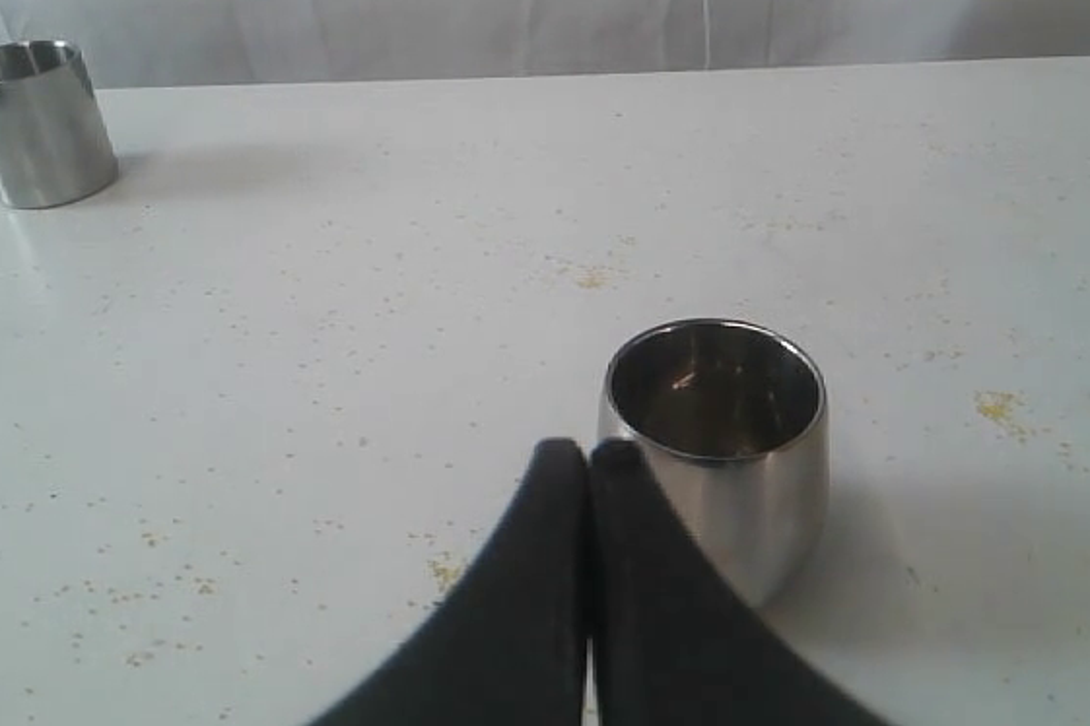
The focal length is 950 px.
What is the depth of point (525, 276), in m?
0.479
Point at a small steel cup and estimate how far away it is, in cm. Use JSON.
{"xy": [721, 402], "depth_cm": 32.9}
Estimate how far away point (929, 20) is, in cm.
75.6
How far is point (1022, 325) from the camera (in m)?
0.430
